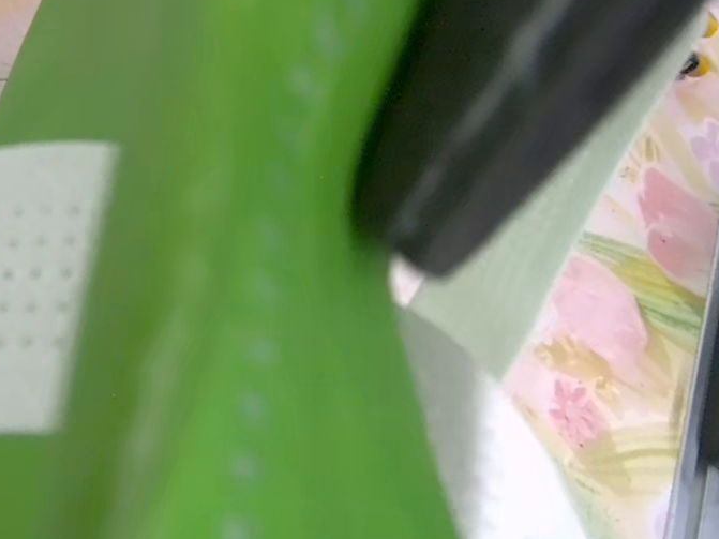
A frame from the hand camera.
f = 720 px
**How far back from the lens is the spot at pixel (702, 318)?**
That's 44.8 cm.

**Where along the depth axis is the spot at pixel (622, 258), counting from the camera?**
About 42.9 cm.

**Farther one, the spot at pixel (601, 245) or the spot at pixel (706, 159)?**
Farther: the spot at pixel (706, 159)

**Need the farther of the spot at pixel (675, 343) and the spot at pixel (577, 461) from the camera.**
The spot at pixel (675, 343) is further away.

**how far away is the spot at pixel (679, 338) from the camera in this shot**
The camera is 43.3 cm from the spot at pixel (679, 338).

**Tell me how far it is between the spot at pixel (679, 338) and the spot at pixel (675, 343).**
Roughly 0.5 cm.

